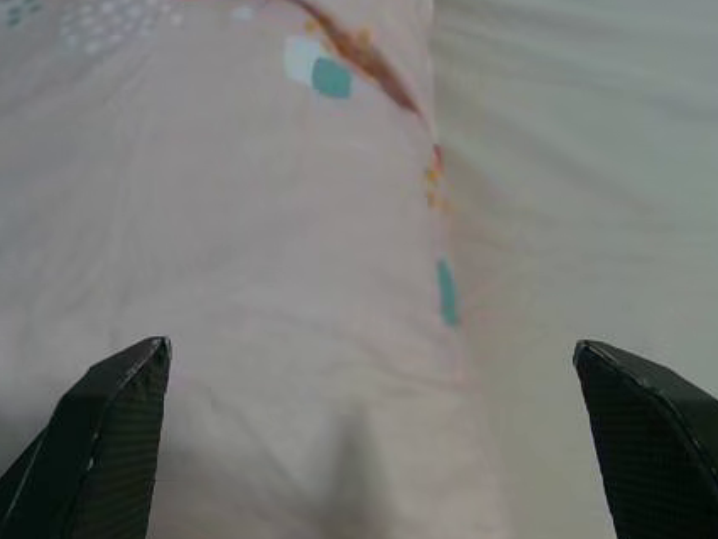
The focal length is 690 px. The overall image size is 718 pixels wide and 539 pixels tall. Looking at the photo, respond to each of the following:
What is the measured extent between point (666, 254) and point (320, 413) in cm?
23.3

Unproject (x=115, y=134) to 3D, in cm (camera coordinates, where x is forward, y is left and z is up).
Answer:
(27.2, 10.1, 5.7)

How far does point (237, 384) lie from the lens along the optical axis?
0.701 ft

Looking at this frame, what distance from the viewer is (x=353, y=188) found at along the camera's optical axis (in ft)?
0.917

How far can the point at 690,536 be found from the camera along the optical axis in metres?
0.079

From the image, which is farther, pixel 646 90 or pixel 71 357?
pixel 646 90

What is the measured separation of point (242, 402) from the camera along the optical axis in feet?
0.692

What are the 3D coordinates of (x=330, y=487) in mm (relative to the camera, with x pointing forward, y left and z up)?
(204, 8, -67)

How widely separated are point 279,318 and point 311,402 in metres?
0.032

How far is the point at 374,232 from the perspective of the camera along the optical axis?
0.268m

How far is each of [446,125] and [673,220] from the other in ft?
0.463

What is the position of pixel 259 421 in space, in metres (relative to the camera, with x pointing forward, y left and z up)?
(0.209, 0.031, -0.048)

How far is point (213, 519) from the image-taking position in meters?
0.205

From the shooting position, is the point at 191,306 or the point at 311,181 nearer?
the point at 191,306

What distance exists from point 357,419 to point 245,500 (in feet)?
0.143

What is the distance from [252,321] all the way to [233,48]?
15.1cm

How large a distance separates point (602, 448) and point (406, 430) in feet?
0.394

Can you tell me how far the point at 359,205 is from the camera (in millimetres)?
274

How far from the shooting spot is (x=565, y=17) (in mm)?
464

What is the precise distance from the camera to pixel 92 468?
0.246ft

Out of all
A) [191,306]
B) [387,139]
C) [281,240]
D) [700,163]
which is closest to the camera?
[191,306]

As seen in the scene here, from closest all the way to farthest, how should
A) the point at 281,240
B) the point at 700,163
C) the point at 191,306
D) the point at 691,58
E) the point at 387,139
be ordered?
the point at 191,306 → the point at 281,240 → the point at 387,139 → the point at 700,163 → the point at 691,58

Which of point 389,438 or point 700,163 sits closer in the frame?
point 389,438
